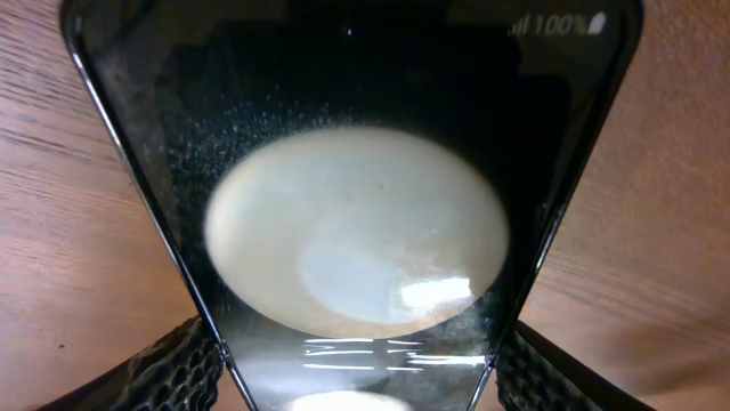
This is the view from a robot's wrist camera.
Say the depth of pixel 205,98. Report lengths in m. about 0.055 metres
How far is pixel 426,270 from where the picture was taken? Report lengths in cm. about 7.3 centimetres
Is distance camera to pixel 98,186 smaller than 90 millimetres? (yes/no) no
